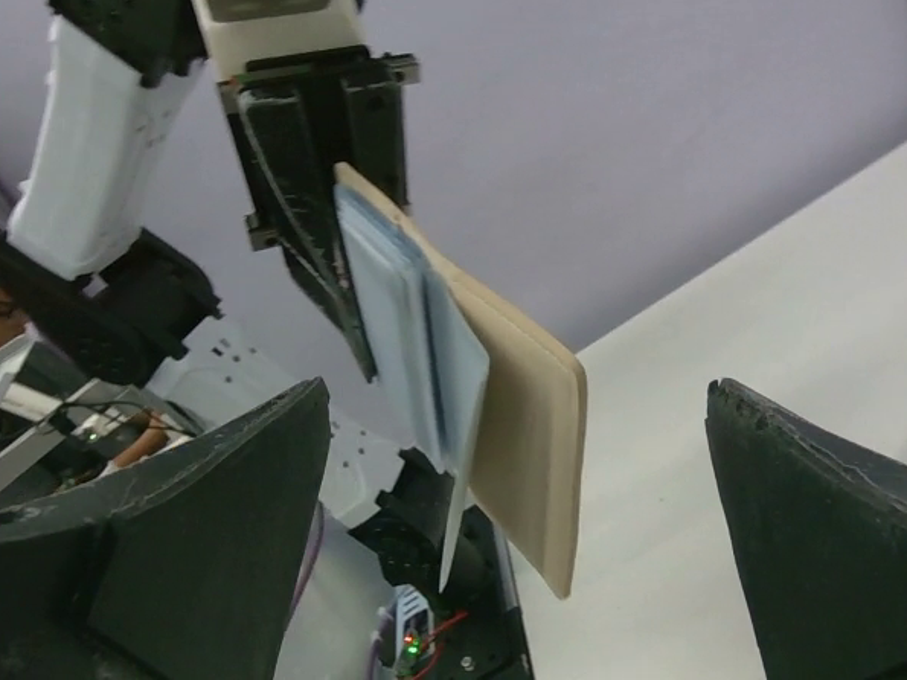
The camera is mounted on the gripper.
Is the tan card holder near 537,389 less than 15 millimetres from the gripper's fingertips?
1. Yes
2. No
2. No
